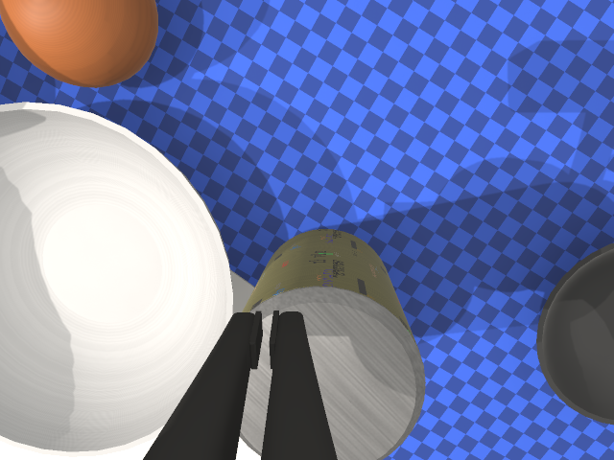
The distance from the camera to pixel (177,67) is 24.7cm.
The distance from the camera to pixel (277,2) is 23.7cm.
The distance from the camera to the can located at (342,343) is 15.3cm.
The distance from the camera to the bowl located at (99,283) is 26.8cm.
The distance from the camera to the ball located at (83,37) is 18.9cm.
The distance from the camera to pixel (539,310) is 26.2cm.
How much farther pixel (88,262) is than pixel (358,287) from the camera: 10.4cm.
